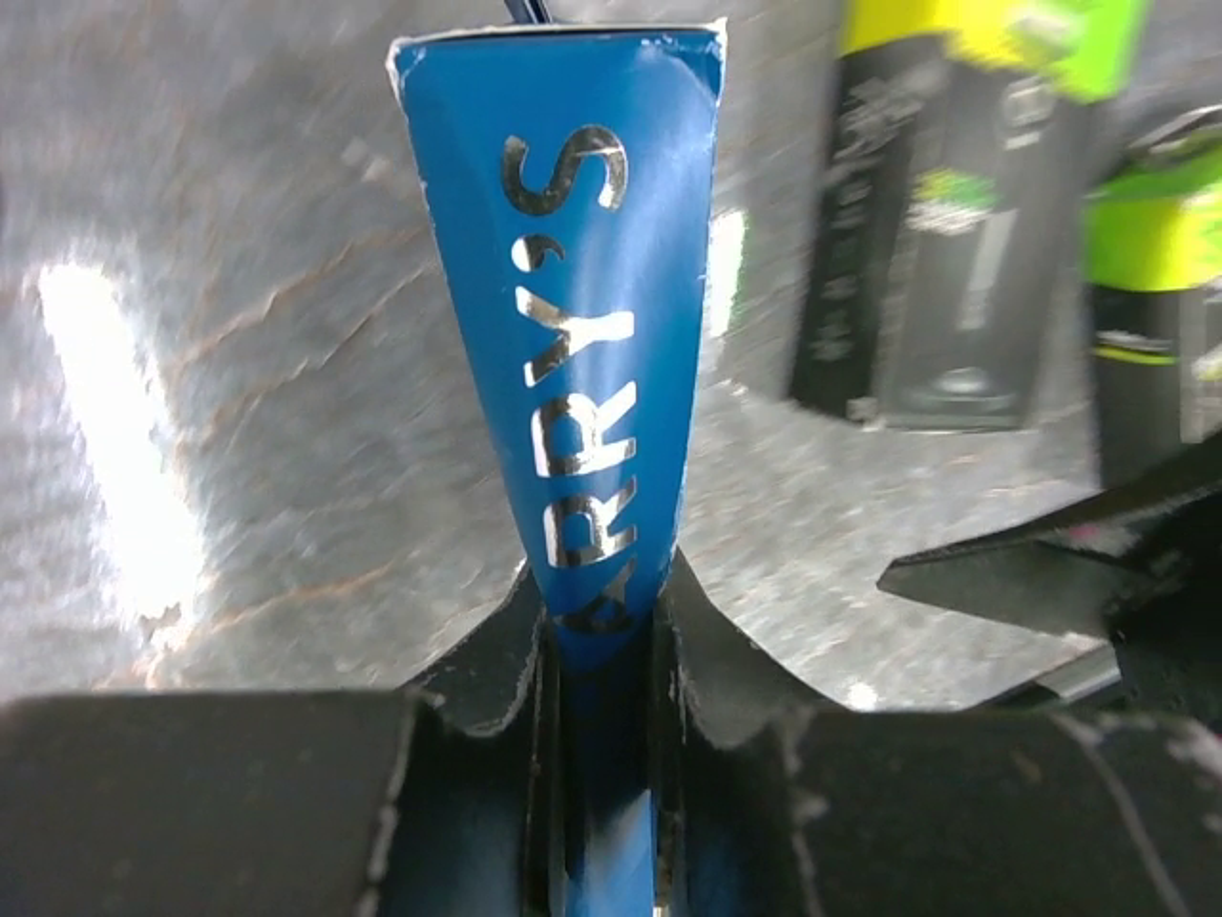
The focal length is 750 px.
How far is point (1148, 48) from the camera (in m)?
0.367
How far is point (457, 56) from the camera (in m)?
0.070
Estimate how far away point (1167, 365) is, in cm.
37.5
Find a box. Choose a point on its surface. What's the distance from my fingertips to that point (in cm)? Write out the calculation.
Where the fingertips would meet: at (613, 554), depth ≈ 14.9 cm
Box: at (965, 100), depth ≈ 25.8 cm
Ahead = object depth − fingertip depth = 25.8 − 14.9 = 10.9 cm
Right of the fingertips ≈ 12.1 cm
Down from the fingertips ≈ -14.4 cm
Straight-line distance = √(ahead² + right² + down²) = √(10.9² + 12.1² + (-14.4)²) = 21.7 cm
